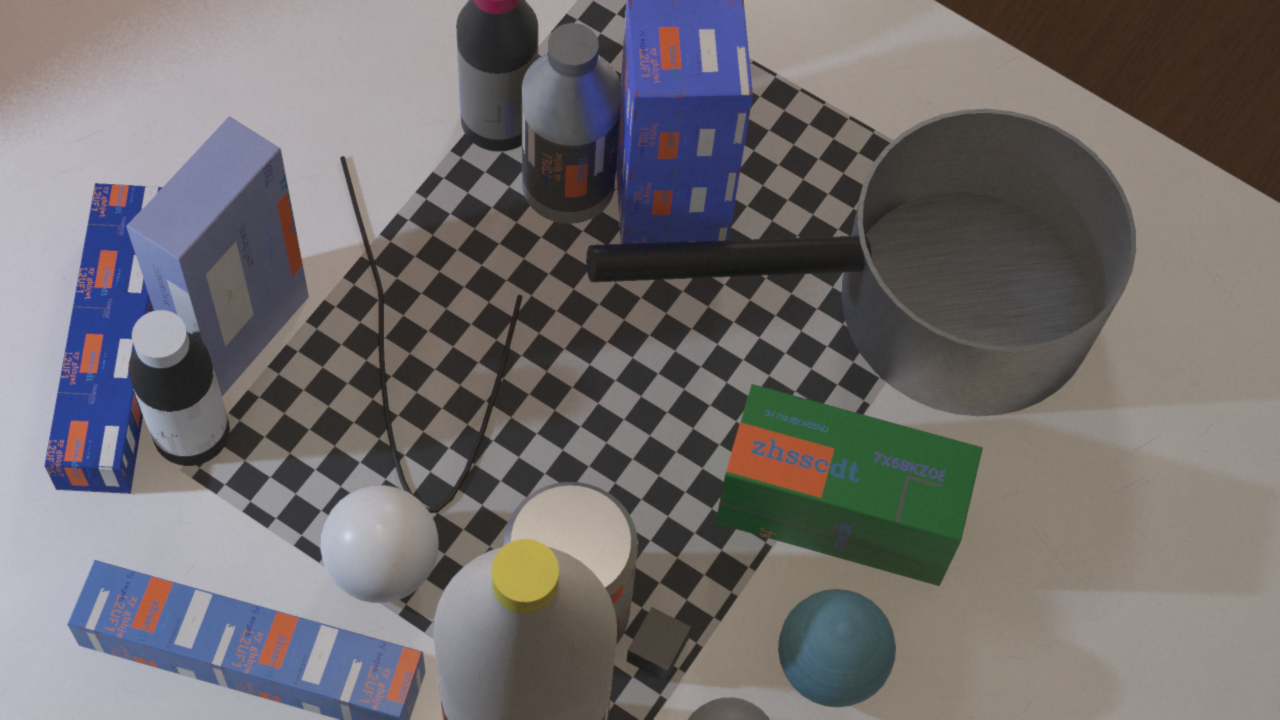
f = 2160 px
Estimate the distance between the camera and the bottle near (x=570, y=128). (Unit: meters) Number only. 1.30
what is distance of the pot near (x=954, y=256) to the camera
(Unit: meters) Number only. 1.40
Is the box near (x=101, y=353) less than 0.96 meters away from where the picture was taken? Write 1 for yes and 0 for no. 0
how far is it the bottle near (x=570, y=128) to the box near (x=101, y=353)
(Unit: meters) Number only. 0.31
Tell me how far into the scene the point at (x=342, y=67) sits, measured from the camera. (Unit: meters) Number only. 1.45
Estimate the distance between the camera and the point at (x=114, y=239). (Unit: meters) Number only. 1.34
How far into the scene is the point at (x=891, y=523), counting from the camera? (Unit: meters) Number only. 1.24
